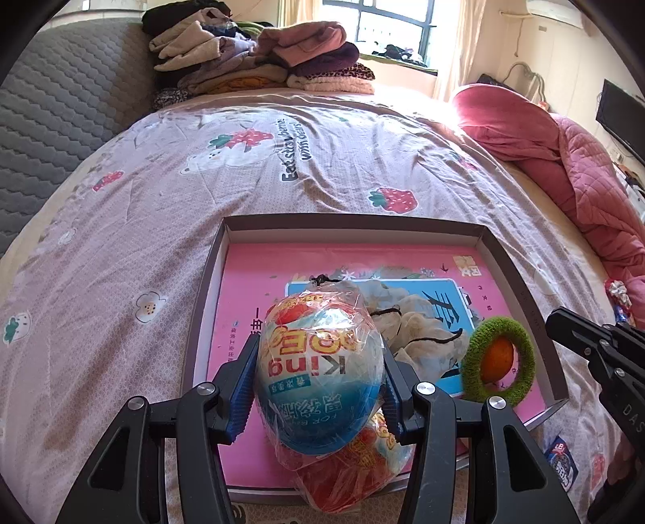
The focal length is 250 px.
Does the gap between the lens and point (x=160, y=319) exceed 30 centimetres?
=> no
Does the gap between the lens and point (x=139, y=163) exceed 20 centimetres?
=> yes
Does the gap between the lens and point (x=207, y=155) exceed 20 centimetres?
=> yes
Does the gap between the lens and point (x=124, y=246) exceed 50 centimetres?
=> no
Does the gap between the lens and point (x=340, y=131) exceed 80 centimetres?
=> no
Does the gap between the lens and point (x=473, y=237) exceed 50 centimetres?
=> no
